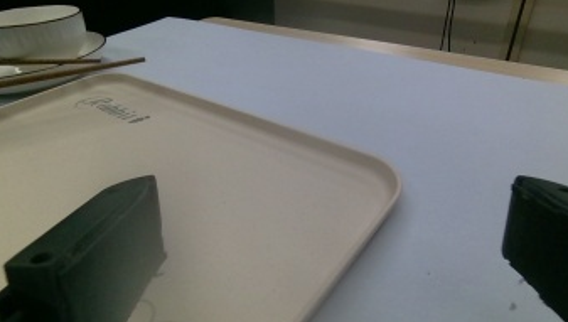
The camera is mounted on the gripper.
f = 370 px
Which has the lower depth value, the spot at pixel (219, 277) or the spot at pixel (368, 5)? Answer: the spot at pixel (219, 277)
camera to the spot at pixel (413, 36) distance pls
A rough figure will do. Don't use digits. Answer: one thousand seven hundred eighty-eight millimetres
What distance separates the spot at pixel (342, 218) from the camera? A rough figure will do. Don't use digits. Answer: two hundred twenty millimetres
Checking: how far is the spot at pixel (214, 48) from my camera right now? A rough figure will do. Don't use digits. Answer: five hundred sixteen millimetres
